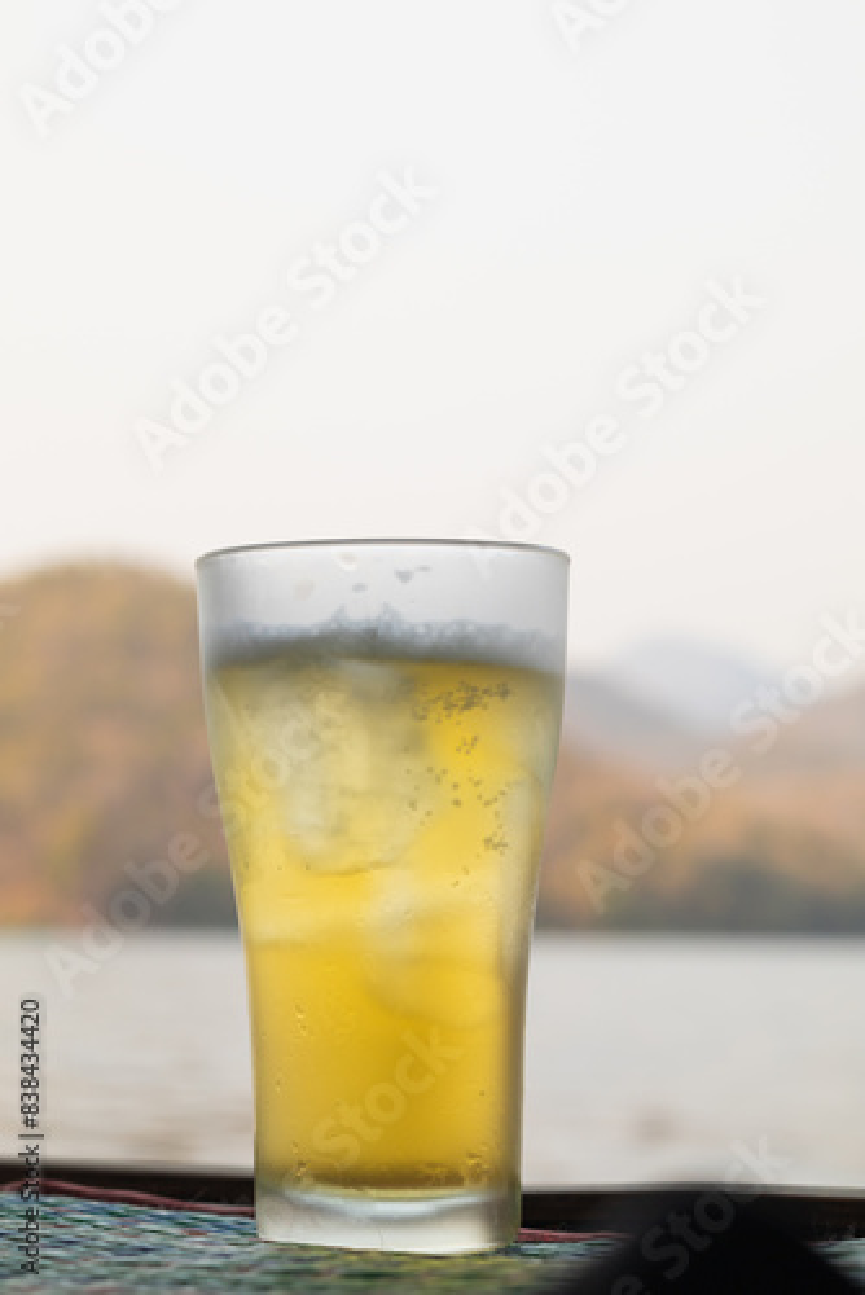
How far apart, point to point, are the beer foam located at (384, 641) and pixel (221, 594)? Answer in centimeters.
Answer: 4.4 cm
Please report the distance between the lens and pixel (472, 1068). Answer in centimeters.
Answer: 69.6 cm
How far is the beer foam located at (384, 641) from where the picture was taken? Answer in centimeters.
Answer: 69.9 cm
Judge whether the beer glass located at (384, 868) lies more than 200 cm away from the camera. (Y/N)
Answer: N
